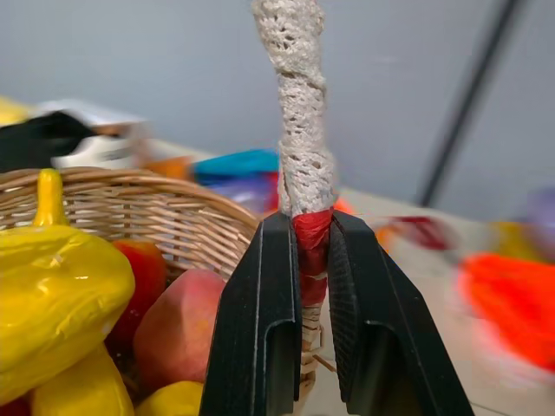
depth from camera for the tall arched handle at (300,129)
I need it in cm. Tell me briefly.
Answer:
The tall arched handle at (300,129) lies at roughly 8.8 centimeters from the camera.
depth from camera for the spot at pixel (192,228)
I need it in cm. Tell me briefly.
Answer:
The spot at pixel (192,228) lies at roughly 25.0 centimeters from the camera.
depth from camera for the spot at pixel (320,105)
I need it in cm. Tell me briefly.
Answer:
The spot at pixel (320,105) lies at roughly 8.8 centimeters from the camera.
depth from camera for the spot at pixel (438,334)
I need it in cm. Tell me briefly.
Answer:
The spot at pixel (438,334) lies at roughly 6.0 centimeters from the camera.
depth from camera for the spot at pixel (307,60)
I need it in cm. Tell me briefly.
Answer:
The spot at pixel (307,60) lies at roughly 8.5 centimeters from the camera.
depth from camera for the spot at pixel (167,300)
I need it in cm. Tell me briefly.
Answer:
The spot at pixel (167,300) lies at roughly 19.3 centimeters from the camera.
